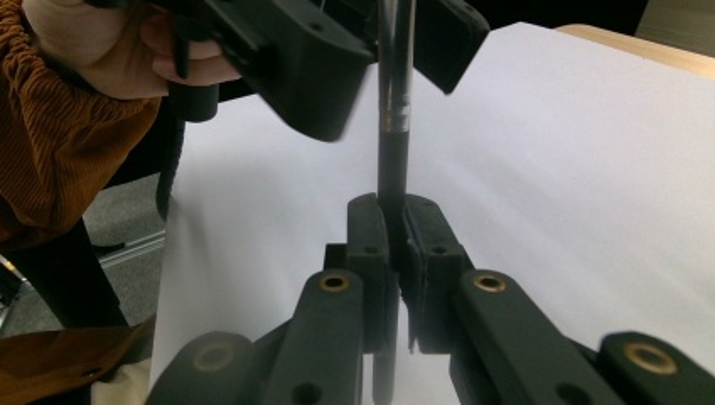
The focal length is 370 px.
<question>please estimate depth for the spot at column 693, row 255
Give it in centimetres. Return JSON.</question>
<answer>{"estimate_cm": 20.2}</answer>
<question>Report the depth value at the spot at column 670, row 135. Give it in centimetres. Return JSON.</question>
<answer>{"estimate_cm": 28.3}</answer>
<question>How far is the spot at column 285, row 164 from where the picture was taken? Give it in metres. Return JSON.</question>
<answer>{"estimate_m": 0.334}</answer>
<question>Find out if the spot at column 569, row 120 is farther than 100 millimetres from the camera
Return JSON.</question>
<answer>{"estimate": true}</answer>
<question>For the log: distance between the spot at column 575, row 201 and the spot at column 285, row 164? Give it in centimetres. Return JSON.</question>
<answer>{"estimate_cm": 23.2}</answer>
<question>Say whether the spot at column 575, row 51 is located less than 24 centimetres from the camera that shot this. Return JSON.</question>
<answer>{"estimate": false}</answer>
